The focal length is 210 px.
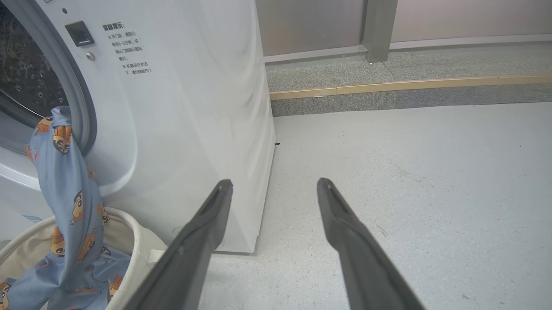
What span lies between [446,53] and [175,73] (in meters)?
1.25

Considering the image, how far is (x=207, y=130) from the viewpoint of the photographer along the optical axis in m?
0.28

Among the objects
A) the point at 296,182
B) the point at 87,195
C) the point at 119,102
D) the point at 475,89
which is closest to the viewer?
the point at 119,102

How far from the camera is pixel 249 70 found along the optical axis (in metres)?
0.46

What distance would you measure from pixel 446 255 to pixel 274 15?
1.08 meters

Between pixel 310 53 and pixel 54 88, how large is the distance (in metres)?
0.99

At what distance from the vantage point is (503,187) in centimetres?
55.5

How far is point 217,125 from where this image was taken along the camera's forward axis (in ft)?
1.00

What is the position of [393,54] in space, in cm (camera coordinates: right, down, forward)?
(57.7, -47.8, 99.9)

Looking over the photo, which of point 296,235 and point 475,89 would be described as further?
point 475,89

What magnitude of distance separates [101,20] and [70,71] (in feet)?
0.34

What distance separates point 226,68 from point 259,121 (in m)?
0.23

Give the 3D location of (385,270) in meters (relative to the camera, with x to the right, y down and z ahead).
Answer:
(0.034, 0.035, 0.063)

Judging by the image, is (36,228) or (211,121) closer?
(211,121)

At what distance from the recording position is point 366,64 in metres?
0.98

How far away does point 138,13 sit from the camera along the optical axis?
17.9 centimetres

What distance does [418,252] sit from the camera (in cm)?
46.4

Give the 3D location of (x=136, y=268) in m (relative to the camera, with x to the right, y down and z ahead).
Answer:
(-0.199, 0.166, 0.302)

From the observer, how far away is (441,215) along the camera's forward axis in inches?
20.60

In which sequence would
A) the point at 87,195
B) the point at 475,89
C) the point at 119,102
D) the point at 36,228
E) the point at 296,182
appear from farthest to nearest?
the point at 475,89, the point at 296,182, the point at 36,228, the point at 87,195, the point at 119,102

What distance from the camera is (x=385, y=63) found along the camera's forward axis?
3.138 feet

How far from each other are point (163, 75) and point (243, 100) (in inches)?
8.24
